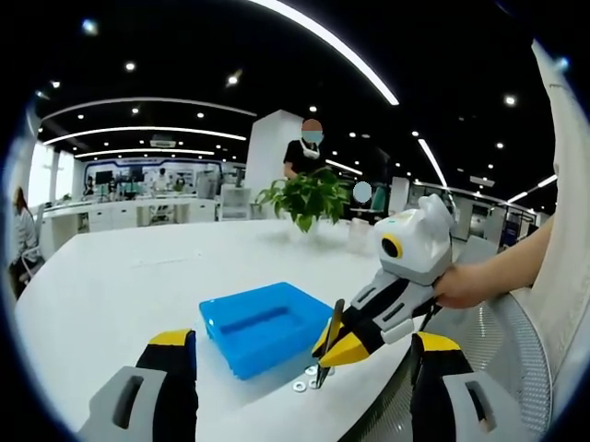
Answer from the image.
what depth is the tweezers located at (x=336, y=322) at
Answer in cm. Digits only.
17.6

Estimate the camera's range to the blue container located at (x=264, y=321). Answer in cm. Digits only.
30.2

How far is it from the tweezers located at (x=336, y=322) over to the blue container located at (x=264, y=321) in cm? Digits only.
17.1

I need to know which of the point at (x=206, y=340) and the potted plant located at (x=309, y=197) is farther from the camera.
potted plant located at (x=309, y=197)

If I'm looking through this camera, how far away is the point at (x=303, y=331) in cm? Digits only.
23.7

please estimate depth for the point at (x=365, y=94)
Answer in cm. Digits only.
221.9

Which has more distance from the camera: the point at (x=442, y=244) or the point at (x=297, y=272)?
point at (x=297, y=272)

